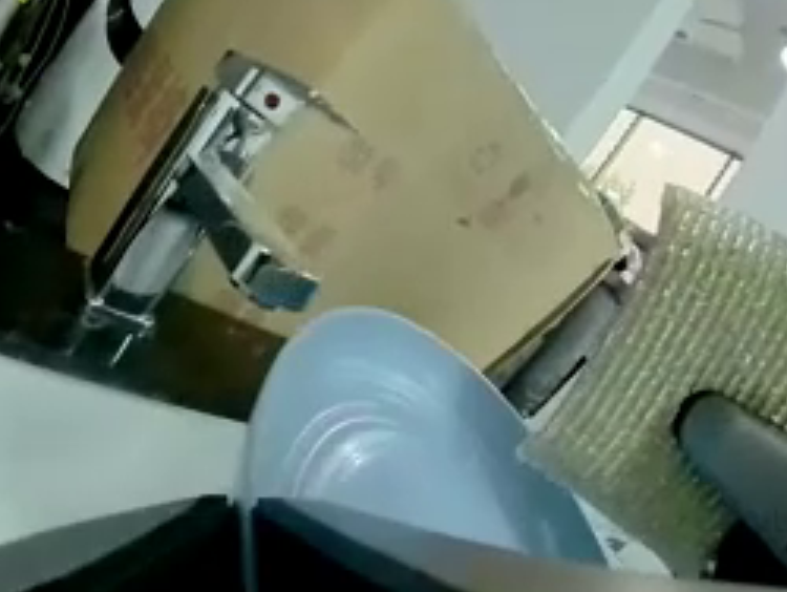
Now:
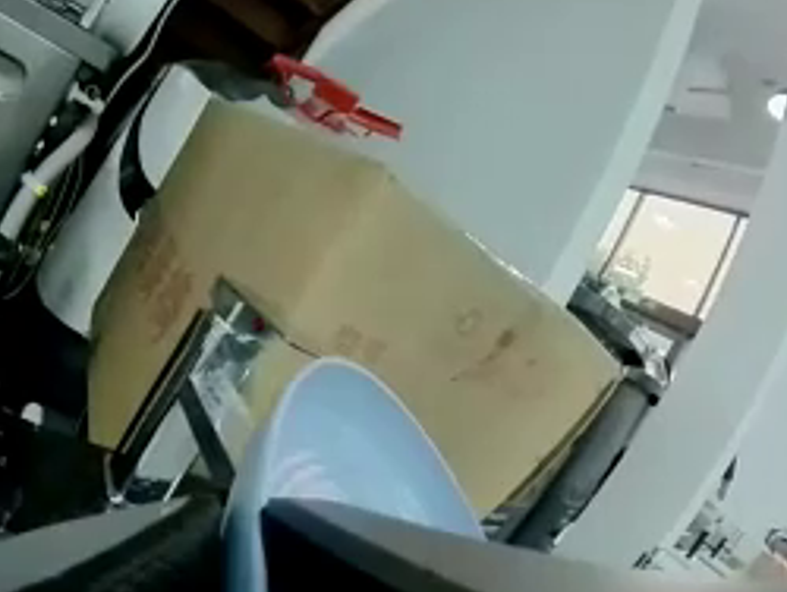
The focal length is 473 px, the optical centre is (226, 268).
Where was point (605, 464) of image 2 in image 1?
[577, 356]
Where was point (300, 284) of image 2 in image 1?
[315, 80]
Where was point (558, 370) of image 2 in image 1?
[563, 234]
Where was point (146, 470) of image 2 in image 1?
[127, 282]
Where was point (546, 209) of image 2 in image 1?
[558, 87]
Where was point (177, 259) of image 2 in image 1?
[171, 76]
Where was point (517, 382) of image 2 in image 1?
[522, 238]
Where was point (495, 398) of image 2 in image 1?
[498, 251]
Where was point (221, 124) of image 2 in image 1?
out of view
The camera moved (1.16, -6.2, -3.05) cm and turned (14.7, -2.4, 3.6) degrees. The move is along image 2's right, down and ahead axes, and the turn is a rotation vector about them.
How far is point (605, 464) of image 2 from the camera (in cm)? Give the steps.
In image 1: (577, 356)
Lens distortion: too large to triangulate
Depth by eye ≈ 137.8 cm
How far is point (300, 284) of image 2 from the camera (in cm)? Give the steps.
In image 1: (315, 80)
Lens distortion: too large to triangulate
Depth by eye ≈ 35.8 cm
